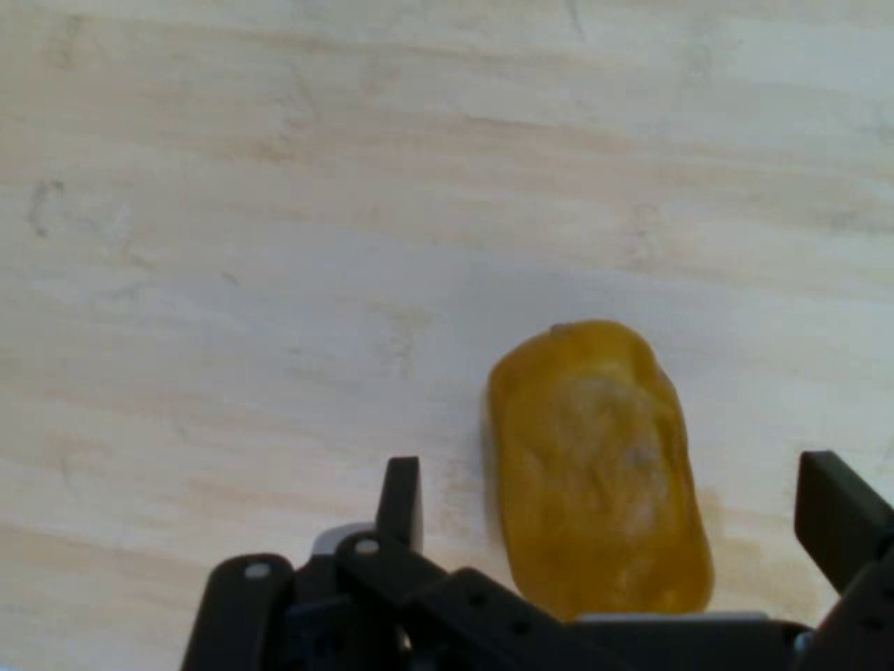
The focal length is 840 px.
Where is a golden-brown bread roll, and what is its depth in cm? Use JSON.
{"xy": [599, 470], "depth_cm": 21.9}
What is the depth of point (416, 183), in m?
0.292
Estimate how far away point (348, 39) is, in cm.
30.7
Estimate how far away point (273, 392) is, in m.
0.284
